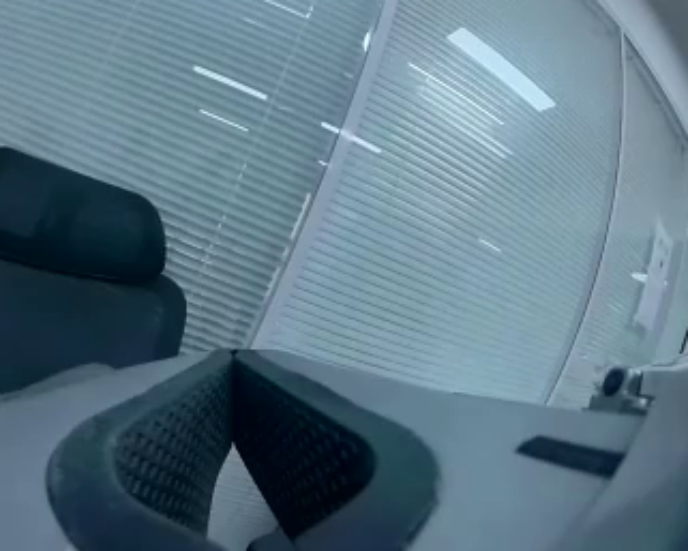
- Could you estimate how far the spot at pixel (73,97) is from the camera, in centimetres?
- About 42.6 cm
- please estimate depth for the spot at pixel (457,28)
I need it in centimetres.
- About 73.0 cm
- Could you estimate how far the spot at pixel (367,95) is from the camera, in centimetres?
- About 66.7 cm
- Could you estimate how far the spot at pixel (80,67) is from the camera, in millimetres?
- About 413 mm
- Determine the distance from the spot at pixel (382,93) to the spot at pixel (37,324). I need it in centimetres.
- About 81.3 cm
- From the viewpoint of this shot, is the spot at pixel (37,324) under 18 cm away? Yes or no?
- No
